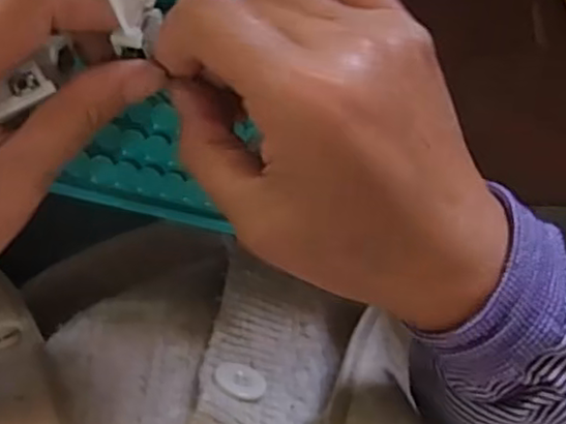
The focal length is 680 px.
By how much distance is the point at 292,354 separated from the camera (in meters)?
0.348

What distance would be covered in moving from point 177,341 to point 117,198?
7.7 cm

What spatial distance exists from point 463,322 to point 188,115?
114 millimetres

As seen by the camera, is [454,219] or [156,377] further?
[156,377]

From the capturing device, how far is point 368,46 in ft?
0.677

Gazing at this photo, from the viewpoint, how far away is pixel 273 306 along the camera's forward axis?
1.193 ft

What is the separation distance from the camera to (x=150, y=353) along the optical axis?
33.2 cm

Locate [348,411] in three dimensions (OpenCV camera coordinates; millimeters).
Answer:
(25, 79, 282)

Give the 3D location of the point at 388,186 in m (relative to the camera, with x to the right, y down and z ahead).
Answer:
(0.030, -0.008, 0.203)

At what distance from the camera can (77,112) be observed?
221 millimetres

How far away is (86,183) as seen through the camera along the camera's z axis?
0.321 metres

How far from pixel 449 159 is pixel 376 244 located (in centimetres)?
3.7

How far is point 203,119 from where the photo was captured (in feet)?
0.754

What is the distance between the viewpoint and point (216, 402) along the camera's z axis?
0.298 metres

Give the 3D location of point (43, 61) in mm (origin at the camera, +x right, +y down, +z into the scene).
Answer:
(-81, -51, 224)

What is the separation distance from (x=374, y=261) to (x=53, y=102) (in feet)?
0.378

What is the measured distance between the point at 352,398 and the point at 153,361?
0.328ft

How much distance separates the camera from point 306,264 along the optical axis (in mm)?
220

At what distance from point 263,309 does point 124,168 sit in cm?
10.4
